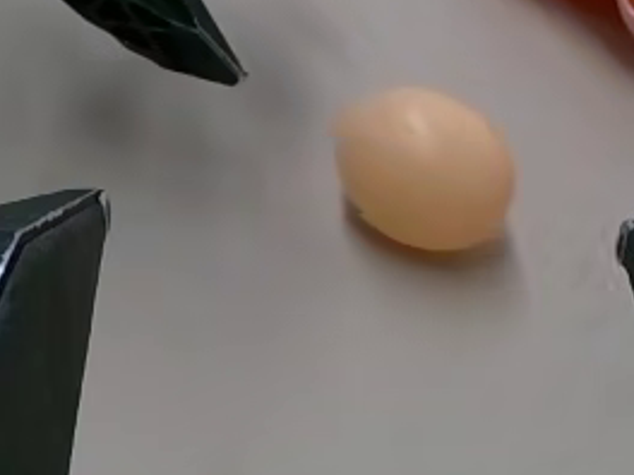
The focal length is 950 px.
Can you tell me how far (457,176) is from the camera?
0.786 feet

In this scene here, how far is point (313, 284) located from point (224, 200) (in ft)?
0.120

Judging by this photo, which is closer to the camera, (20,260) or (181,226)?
(20,260)

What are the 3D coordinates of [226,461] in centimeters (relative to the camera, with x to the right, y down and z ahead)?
(-1.9, 4.8, 20.6)

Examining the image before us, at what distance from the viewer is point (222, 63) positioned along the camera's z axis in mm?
253

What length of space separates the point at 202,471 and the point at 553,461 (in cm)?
7.8

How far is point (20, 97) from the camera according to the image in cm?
28.0

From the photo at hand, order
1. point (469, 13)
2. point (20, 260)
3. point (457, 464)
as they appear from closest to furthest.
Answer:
point (20, 260) < point (457, 464) < point (469, 13)

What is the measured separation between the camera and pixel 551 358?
0.236m

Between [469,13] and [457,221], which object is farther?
[469,13]

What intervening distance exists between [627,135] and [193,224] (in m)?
0.143

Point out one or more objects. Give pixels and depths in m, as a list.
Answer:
- egg (428, 169): 0.239 m

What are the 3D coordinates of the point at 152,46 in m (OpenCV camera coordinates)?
(-0.045, -0.052, 0.255)

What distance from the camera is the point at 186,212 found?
255 millimetres

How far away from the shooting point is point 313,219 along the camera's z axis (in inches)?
10.19

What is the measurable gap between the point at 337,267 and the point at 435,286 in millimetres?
26

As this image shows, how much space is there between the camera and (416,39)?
325 mm

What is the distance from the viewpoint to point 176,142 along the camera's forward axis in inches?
10.77
